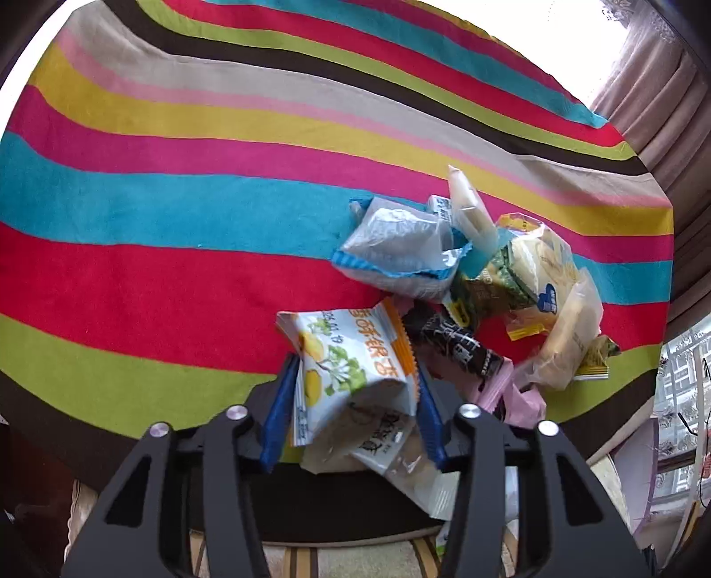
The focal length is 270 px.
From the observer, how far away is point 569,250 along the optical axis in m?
0.168

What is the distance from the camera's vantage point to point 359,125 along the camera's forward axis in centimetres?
22.5

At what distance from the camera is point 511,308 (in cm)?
14.2

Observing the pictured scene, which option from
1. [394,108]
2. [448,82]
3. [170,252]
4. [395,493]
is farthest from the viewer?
[448,82]

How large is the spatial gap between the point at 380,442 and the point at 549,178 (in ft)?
1.344

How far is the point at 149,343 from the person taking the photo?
110 mm

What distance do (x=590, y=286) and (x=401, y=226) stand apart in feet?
0.433

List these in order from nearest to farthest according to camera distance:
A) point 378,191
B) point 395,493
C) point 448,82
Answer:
point 395,493, point 378,191, point 448,82

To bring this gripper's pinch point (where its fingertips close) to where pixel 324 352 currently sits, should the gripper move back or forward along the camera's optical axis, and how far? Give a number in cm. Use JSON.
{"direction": "back", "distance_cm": 3.2}

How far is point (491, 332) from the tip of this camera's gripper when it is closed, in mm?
86

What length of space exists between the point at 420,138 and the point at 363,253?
0.209 meters

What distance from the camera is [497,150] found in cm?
30.1

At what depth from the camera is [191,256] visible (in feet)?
0.447

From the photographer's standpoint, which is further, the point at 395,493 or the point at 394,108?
the point at 394,108

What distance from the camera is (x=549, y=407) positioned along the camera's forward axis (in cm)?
15.1

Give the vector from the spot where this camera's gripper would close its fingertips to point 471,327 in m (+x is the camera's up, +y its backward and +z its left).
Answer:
(0.015, -0.019, -0.069)

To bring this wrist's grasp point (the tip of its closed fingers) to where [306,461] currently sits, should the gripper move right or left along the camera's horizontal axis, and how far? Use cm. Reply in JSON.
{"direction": "left", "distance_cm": 2.1}

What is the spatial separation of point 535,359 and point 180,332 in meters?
0.205

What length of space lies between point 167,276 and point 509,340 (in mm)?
206

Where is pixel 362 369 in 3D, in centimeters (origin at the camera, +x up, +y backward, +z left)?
(-2.7, -9.6, -0.3)

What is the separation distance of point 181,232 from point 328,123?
16.0 cm

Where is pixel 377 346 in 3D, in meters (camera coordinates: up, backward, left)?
(-0.020, -0.105, -0.009)

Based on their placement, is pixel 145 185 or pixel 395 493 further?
pixel 145 185

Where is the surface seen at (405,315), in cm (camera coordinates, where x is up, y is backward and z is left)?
(-1.1, -13.4, -2.5)

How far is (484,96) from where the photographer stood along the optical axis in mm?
321

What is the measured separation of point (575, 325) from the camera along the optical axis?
0.417 feet
